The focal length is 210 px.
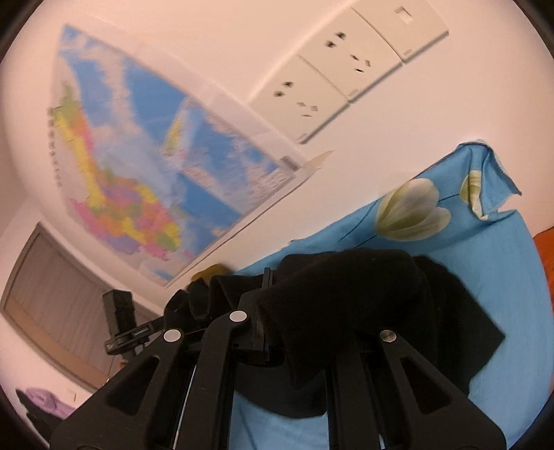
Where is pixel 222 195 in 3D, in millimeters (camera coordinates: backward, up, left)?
(-379, 54, 97)

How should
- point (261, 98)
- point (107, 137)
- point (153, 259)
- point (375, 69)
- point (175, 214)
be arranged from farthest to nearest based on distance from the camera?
point (153, 259)
point (175, 214)
point (107, 137)
point (261, 98)
point (375, 69)

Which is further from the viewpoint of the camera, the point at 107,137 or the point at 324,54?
the point at 107,137

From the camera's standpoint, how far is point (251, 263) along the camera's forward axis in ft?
1.76

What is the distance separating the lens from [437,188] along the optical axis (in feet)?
0.81

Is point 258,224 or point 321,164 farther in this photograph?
point 258,224

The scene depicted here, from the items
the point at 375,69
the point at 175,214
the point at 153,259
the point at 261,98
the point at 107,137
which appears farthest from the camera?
the point at 153,259

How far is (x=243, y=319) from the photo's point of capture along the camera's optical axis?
8.1cm

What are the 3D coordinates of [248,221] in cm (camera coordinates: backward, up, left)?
(-41.9, 0.8, 5.5)

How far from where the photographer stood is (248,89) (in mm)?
234

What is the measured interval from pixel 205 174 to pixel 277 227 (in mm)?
169

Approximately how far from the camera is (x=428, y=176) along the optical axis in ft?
0.81

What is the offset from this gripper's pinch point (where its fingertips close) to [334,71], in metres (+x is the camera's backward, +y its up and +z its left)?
(-0.062, 0.211, -0.065)

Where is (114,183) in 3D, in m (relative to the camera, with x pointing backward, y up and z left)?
(-0.411, 0.103, 0.398)

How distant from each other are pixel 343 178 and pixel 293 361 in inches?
11.32

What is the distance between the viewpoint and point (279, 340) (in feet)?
0.24

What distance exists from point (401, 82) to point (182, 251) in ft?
2.06

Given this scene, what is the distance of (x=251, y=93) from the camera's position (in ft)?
0.78

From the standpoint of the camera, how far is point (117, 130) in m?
0.30

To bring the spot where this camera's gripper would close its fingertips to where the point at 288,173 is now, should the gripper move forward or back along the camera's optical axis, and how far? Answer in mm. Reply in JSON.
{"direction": "forward", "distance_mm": 194}

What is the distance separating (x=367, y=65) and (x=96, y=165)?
582 millimetres

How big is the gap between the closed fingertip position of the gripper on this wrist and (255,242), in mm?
341

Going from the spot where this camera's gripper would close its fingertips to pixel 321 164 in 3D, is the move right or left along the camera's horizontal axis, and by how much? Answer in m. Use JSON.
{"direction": "right", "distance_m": 0.065}

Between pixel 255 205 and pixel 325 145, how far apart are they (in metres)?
0.17

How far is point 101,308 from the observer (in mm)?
1167

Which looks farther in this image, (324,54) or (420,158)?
(420,158)

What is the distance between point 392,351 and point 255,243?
1.373 feet
